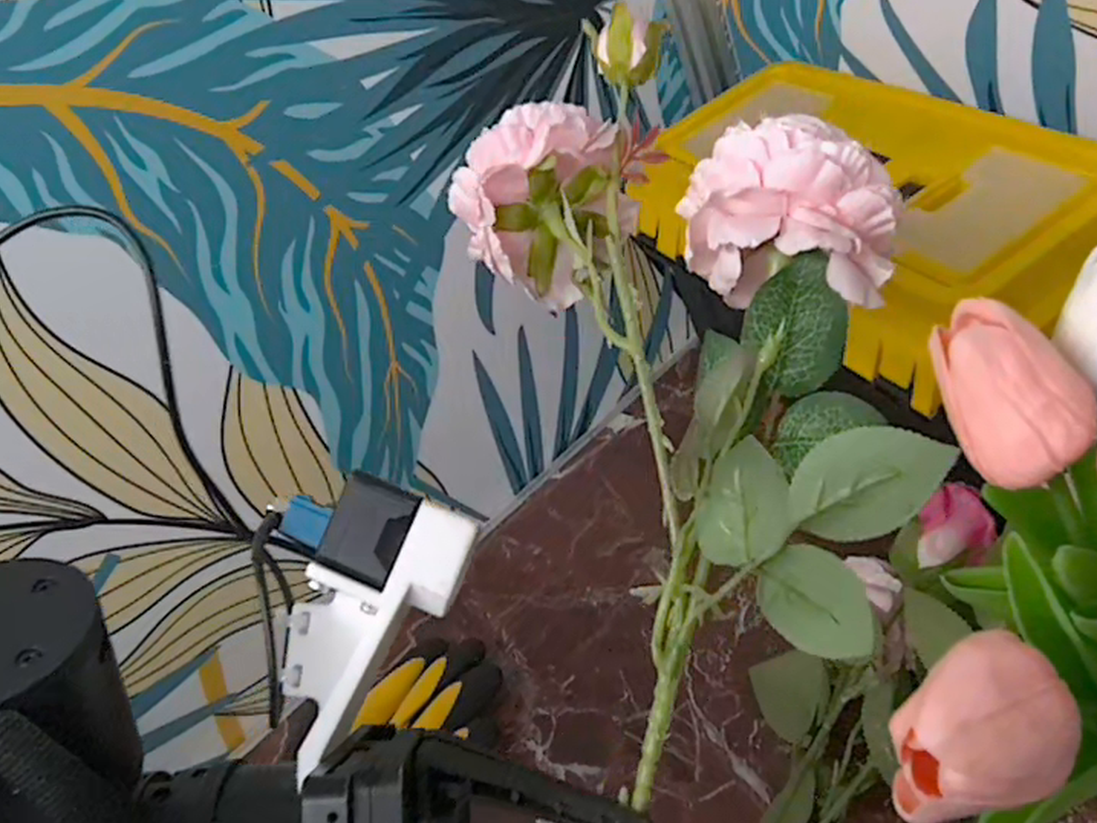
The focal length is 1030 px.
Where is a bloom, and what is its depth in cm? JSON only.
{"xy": [983, 731], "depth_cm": 21.9}
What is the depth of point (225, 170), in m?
0.666
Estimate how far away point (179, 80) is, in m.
0.635
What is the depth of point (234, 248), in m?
0.684
